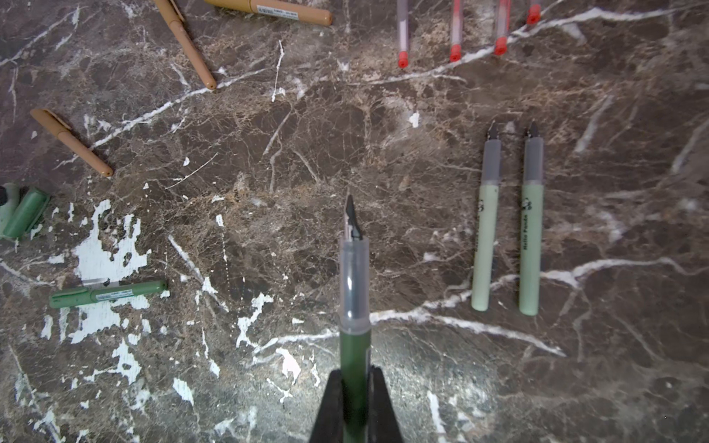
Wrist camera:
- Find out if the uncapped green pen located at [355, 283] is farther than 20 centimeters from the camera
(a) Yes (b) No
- (b) No
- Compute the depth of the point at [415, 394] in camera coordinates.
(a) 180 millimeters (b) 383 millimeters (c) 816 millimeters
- (a) 180 millimeters
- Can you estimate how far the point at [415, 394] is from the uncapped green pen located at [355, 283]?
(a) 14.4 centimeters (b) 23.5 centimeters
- (a) 14.4 centimeters
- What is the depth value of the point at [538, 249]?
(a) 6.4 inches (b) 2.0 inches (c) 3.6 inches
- (a) 6.4 inches
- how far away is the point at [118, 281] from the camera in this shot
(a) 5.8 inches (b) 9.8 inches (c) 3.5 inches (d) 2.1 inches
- (b) 9.8 inches
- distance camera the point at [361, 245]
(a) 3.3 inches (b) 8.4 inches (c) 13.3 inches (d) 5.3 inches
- (a) 3.3 inches
